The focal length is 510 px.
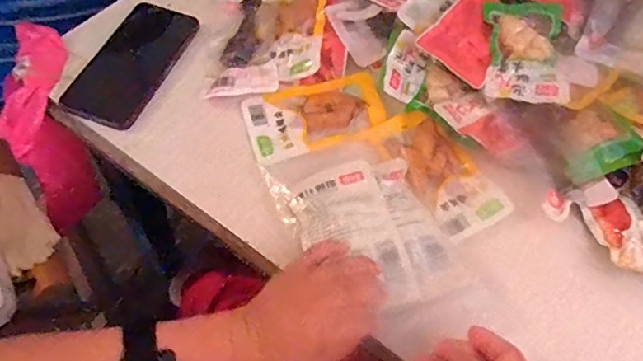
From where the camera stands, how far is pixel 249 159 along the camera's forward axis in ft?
1.600

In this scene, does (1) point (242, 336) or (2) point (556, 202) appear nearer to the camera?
(1) point (242, 336)

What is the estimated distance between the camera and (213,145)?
0.495m

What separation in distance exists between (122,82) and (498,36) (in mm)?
385

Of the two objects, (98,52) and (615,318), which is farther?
(98,52)

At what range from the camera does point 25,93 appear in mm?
514

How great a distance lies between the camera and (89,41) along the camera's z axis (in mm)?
543

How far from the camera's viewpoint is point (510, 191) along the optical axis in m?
0.481

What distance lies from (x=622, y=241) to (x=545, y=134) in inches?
4.68

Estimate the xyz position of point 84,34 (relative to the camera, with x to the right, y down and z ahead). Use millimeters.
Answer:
(-254, -157, 550)

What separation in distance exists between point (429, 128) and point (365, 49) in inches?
4.75

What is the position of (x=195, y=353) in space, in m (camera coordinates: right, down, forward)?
(-0.087, 0.120, 0.355)

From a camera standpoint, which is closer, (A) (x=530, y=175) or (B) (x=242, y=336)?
(B) (x=242, y=336)

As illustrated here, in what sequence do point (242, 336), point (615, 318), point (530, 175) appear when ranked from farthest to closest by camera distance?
1. point (530, 175)
2. point (615, 318)
3. point (242, 336)

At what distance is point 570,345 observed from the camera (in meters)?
0.420

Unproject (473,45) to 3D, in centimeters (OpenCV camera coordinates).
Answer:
(15.5, -13.7, 52.1)

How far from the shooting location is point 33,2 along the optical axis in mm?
832

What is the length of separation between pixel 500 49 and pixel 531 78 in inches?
1.67

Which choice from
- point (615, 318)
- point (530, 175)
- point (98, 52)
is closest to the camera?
point (615, 318)

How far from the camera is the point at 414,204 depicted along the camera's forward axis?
1.523ft

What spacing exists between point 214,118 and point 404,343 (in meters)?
0.278

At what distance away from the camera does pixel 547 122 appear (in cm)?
49.9

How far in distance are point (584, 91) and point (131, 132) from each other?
17.49 inches
